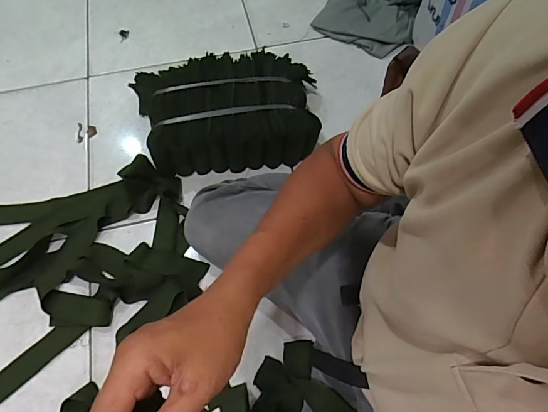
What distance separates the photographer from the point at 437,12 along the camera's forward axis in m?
0.711

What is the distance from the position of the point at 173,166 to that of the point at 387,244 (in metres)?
0.475

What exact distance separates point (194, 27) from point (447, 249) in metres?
0.914

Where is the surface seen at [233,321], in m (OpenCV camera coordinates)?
(-0.028, 0.079, 0.265)

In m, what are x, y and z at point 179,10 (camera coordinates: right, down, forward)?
(-0.244, -0.502, 0.995)

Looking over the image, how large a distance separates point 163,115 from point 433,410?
70.6cm

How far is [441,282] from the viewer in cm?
24.9

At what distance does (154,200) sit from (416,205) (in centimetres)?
56.2

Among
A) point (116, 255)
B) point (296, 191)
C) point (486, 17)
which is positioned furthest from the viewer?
point (116, 255)

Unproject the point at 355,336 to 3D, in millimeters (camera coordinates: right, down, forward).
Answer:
(100, 160, 475)

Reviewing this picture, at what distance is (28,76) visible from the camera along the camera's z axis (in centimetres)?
91.5

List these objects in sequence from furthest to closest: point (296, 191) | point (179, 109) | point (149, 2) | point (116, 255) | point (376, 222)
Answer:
1. point (149, 2)
2. point (179, 109)
3. point (116, 255)
4. point (376, 222)
5. point (296, 191)

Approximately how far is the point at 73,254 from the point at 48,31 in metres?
0.670

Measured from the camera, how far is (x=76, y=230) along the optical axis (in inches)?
28.31

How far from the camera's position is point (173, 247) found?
2.295ft

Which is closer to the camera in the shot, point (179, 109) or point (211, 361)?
point (211, 361)

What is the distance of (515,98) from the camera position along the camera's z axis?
21.9 centimetres

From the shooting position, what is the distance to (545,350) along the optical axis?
0.615ft

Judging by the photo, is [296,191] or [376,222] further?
[376,222]

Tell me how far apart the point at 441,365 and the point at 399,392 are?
8.5 centimetres

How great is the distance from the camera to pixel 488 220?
21.5 cm

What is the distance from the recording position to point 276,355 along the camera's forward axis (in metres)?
0.619

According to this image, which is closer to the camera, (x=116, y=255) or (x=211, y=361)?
(x=211, y=361)
